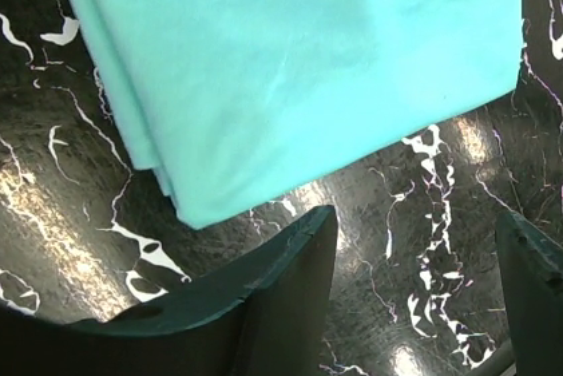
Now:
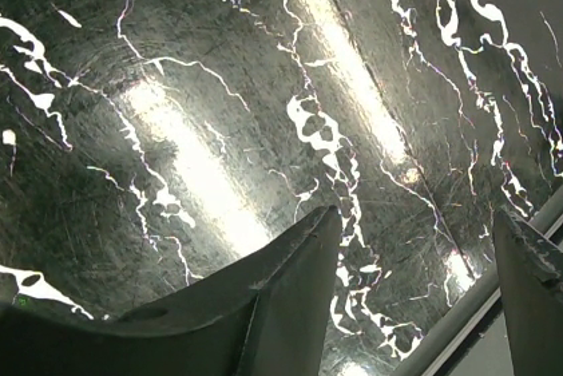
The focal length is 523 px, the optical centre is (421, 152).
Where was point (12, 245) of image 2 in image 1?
[139, 214]
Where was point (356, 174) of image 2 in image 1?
[451, 181]
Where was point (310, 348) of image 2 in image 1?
on the gripper
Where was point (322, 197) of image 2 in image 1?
[416, 200]
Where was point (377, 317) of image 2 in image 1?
[454, 324]
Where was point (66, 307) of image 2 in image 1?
[176, 276]
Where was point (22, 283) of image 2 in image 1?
[143, 249]
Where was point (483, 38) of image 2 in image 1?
out of view
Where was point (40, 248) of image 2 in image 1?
[162, 219]
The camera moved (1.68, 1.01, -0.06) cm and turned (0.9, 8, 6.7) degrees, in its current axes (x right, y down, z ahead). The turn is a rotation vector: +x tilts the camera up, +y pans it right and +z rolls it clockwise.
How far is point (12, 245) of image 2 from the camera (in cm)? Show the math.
Match in image 1: (139, 214)
Lens distortion: too large to triangulate
Depth by eye ≈ 23.1 cm
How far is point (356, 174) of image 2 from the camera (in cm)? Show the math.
Match in image 1: (451, 181)
Lens distortion: small
With the camera's turn undone = (451, 181) rotated by (-0.9, -8, -6.7) degrees = (382, 190)
Shift in x = 382 - 356 = 26 px
Pixels from centre = 382 - 421 = -39 px
Depth = (focal length * move right - pixels from centre * move ahead) / shift = (523 * 1.68 - (-39) * (-0.06)) / 26 = (878.64 - 2.34) / 26 = 876.3 / 26 = 33.7 cm
